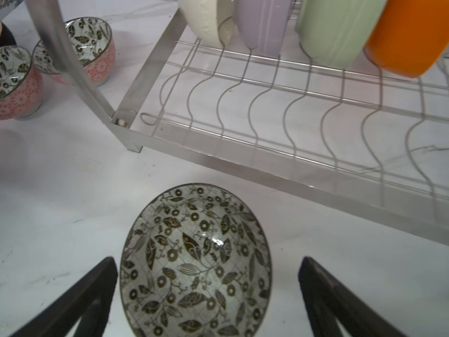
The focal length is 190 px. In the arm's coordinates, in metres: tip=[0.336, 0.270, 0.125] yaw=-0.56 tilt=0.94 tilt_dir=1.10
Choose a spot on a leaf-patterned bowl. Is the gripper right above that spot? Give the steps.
Leaf-patterned bowl: pixel (194, 271)
Where the gripper would land: (216, 264)
Offset right in the image ~ -0.023 m
Offset up in the image ~ -0.006 m
Image right, in the arm's axes = (cos(yaw), sin(yaw)) = (cos(-0.56), sin(-0.56)) = (0.847, -0.531)
Image up, in the arm's axes = (-sin(yaw), cos(yaw)) = (0.531, 0.847)
Move = offset right * image right + offset up * image up = -0.023 * (0.847, -0.531) + (-0.006) * (0.531, 0.847) = (-0.023, 0.007) m
Target = tip + move = (0.336, 0.270) + (-0.023, 0.007) = (0.313, 0.277) m
Length of the move = sqrt((-0.023)**2 + 0.007**2) = 0.024 m
Lined up (within 0.02 m)? 0.024 >= 0.02, so no
